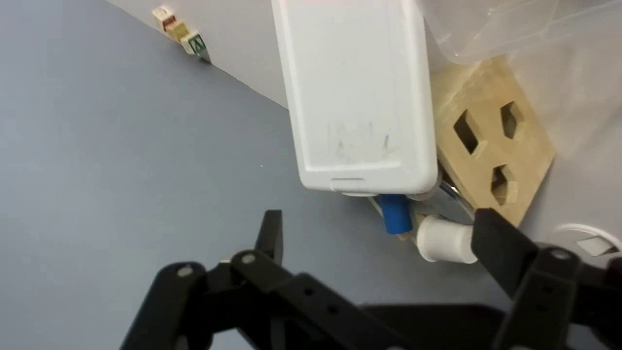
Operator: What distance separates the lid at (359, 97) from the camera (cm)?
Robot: 31.2 centimetres
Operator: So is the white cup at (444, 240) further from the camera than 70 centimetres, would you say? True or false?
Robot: False
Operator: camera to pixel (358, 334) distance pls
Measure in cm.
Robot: 7.4 centimetres
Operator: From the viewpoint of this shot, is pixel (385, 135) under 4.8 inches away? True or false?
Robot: False
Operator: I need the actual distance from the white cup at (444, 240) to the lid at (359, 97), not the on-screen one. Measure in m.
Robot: 0.159 metres
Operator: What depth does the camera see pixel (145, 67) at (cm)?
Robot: 79.8 centimetres
